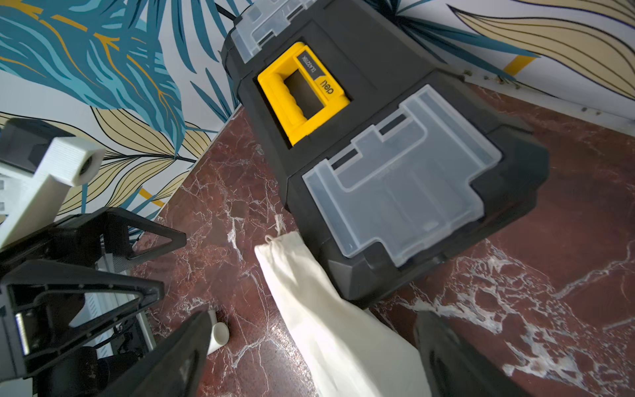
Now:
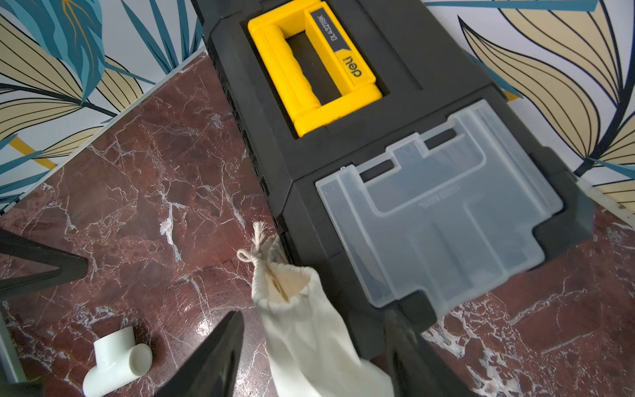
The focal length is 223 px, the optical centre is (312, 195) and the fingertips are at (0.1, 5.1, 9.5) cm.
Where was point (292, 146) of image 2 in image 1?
[287, 154]
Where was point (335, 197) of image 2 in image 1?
[315, 184]
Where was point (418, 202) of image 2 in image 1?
[374, 176]
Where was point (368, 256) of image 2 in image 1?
[339, 222]
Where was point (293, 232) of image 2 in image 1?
[294, 215]
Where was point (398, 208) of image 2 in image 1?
[360, 183]
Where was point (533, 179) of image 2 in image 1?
[473, 139]
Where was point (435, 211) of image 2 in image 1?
[387, 181]
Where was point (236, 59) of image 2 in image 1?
[251, 104]
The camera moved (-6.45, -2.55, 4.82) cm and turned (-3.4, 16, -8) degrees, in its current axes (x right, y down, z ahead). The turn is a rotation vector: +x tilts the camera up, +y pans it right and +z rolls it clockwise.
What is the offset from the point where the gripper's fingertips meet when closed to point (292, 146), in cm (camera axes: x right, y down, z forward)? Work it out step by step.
Same point in image 1: (287, 154)
Lens distortion: small
With the camera's turn undone = (287, 154) rotated by (3.4, -16, 8) degrees = (227, 129)
Shift in x = 227 - 292 = -65 px
Pixels from centre = 227 - 312 = -85 px
Depth = (focal length * move right - pixels from centre * move ahead) / shift = (223 * (-6.45) - (-85) * 4.82) / (-65) = (-1438.35 - (-409.7)) / (-65) = -1028.65 / (-65) = 15.8 cm
Right of the camera ~ -1.4 cm
Down from the camera ~ -3.2 cm
From the fingertips = (right, down, depth) - fingertips = (-1.4, -3.2, 15.8) - (0.1, 5.1, 9.5) = (-1.5, -8.3, 6.3) cm
Between the fingers? no
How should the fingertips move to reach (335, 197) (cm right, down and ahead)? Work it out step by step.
Same point in image 1: (315, 184)
Lens distortion: small
With the camera's turn undone = (315, 184) rotated by (3.4, -16, 8) degrees = (254, 166)
Shift in x = 254 - 335 = -81 px
Pixels from centre = 254 - 312 = -58 px
Depth = (focal length * move right - pixels from centre * move ahead) / shift = (223 * (-6.45) - (-58) * 4.82) / (-81) = (-1438.35 - (-279.56)) / (-81) = -1158.79 / (-81) = 14.3 cm
Right of the camera = (x - centre x) * depth / focal length = (335 - 312) * 14.3 / 223 = 1.5 cm
Down from the camera = (y - centre y) * depth / focal length = (197 - 195) * 14.3 / 223 = 0.1 cm
From the fingertips = (right, down, depth) - fingertips = (1.5, 0.1, 14.3) - (0.1, 5.1, 9.5) = (1.4, -5.0, 4.8) cm
Between the fingers? no
